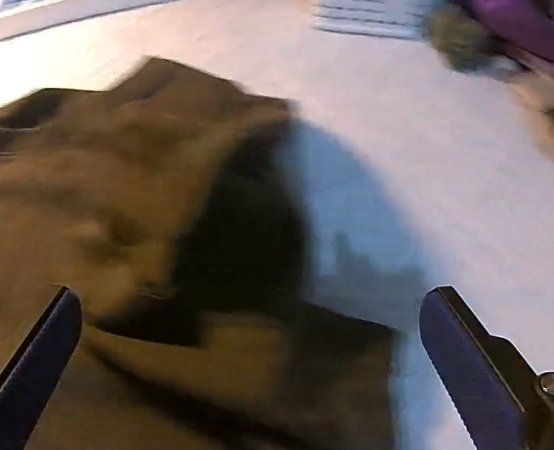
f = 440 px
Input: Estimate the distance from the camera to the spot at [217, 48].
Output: The spot at [217, 48] sits about 0.320 metres away.
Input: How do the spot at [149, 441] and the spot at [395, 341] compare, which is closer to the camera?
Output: That's the spot at [149, 441].
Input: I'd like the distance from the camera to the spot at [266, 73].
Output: That's 0.300 metres.
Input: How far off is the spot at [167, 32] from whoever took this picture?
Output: It's 0.337 metres away.
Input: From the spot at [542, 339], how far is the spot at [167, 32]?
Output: Straight line: 0.348 metres.
